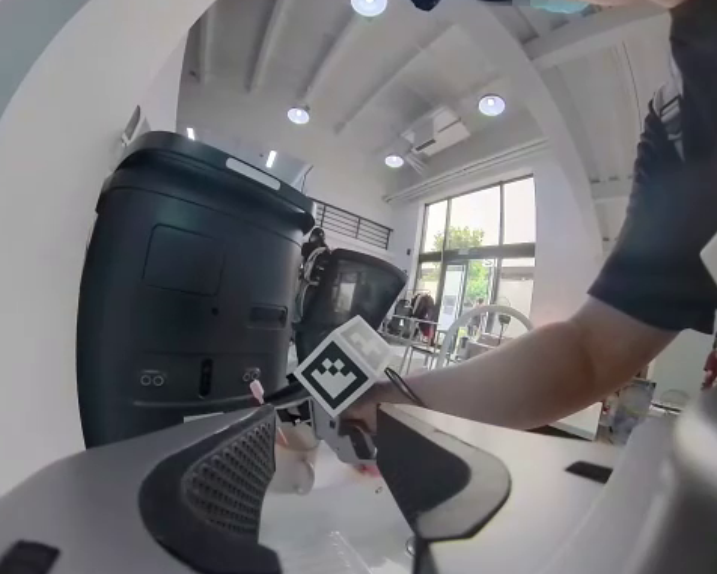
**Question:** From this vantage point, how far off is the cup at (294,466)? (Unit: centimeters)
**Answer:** about 24.7 cm

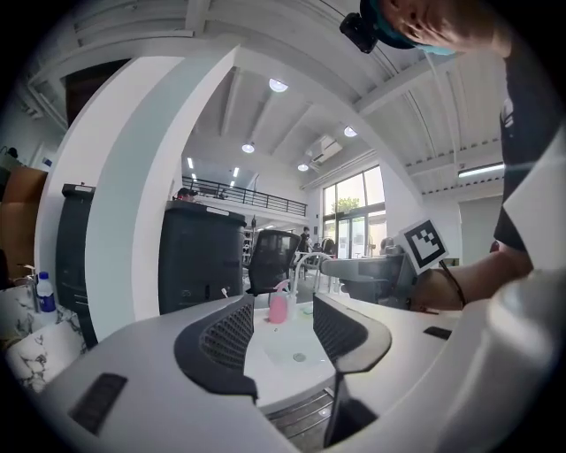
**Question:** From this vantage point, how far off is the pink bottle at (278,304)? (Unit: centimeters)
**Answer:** about 57.0 cm

